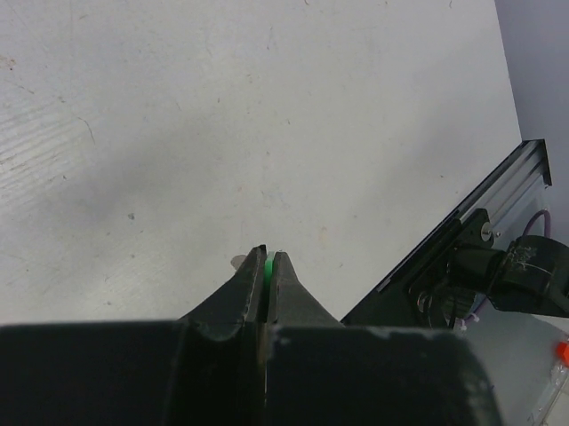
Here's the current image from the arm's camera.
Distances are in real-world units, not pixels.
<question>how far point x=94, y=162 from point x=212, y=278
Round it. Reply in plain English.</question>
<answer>Roughly 0.13 m in a straight line.</answer>
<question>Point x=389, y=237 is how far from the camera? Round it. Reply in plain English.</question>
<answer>Estimated at 0.43 m.</answer>
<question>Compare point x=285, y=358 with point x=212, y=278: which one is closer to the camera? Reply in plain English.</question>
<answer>Point x=285, y=358 is closer.</answer>
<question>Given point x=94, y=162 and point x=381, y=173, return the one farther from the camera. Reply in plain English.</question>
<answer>Probably point x=381, y=173.</answer>
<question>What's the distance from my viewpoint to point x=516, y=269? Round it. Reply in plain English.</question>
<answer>Maybe 0.39 m.</answer>
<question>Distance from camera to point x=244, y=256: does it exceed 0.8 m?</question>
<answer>No</answer>
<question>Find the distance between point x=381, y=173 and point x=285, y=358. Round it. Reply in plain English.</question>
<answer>Looks like 0.40 m.</answer>
